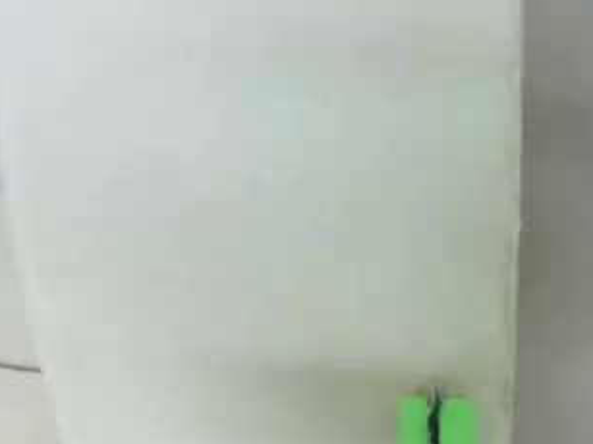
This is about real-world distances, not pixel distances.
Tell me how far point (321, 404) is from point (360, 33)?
88mm

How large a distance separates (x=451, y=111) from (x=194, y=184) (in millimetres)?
60

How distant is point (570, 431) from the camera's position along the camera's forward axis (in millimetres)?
262

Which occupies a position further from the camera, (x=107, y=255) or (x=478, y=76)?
(x=107, y=255)

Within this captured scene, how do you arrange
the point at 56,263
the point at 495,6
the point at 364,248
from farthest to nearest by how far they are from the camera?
the point at 56,263
the point at 364,248
the point at 495,6

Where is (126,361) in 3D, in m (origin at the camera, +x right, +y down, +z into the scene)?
(-0.045, 0.036, 0.176)

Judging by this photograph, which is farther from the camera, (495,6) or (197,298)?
(197,298)

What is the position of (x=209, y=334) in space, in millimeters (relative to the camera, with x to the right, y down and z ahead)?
(-22, 27, 167)

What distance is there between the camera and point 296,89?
0.145 metres

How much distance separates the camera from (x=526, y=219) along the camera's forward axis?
0.792 ft

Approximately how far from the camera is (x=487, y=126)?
0.137 meters

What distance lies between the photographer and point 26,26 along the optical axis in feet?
0.510

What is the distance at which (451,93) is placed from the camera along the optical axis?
0.137 metres

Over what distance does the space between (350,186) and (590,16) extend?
0.420ft

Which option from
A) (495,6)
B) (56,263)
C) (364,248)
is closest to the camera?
(495,6)

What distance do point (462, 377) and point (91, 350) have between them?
0.318 feet

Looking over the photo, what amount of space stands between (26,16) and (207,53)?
0.162 ft

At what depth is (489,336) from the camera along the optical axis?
14.9 cm

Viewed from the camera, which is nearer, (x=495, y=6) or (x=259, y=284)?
(x=495, y=6)

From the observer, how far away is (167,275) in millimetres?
165

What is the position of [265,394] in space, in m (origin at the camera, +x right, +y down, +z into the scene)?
(-0.008, 0.043, 0.168)

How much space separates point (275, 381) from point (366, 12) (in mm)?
89

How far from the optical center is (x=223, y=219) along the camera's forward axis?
0.515ft
